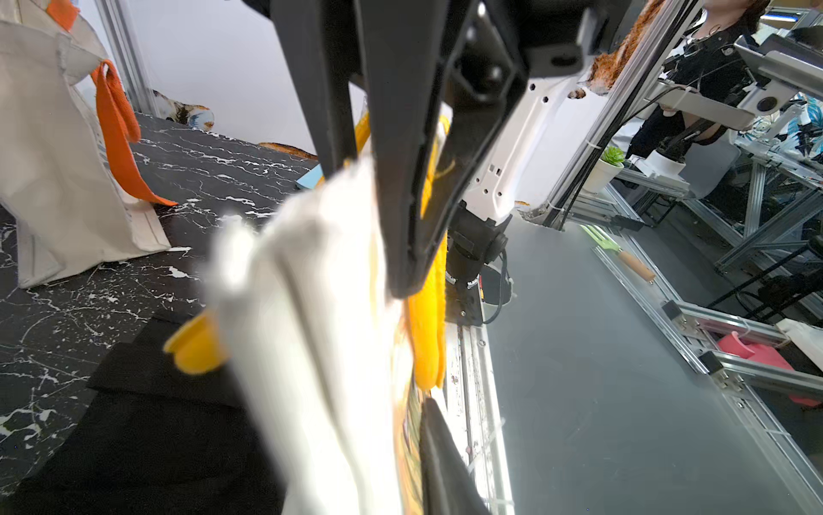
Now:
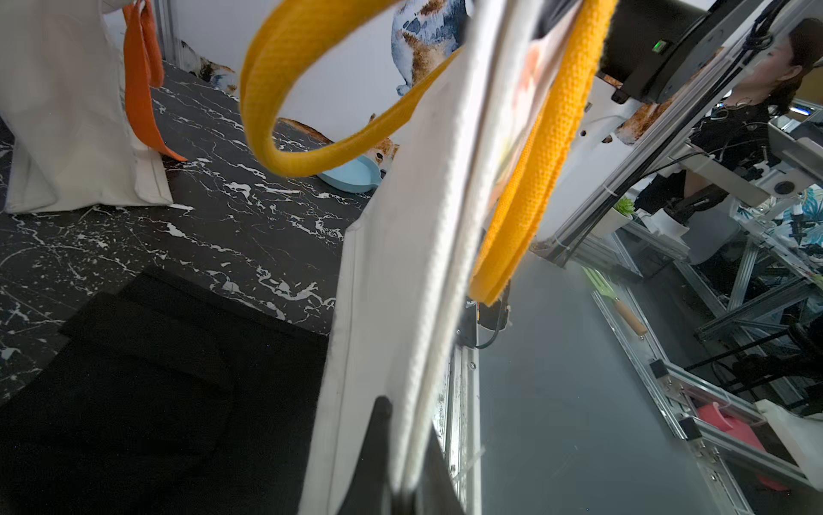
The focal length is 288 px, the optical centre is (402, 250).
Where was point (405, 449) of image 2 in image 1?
moved
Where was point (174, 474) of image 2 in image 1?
[213, 494]
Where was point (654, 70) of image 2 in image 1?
[601, 23]
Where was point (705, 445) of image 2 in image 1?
[728, 375]
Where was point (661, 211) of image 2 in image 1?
[654, 153]
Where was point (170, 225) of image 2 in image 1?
[172, 269]
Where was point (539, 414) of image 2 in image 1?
[555, 377]
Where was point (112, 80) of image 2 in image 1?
[91, 145]
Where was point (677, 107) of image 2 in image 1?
[644, 47]
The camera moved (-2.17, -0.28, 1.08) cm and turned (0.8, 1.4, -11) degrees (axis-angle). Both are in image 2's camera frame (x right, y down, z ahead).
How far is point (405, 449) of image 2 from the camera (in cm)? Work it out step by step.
Same point in image 1: it moved, so can't triangulate
Depth by eye ~ 7.0 cm
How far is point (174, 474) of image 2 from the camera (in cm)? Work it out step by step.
Same point in image 1: (213, 494)
Lens distortion: small, but non-square pixels can throw off triangulation
Depth by eye ~ 23.1 cm
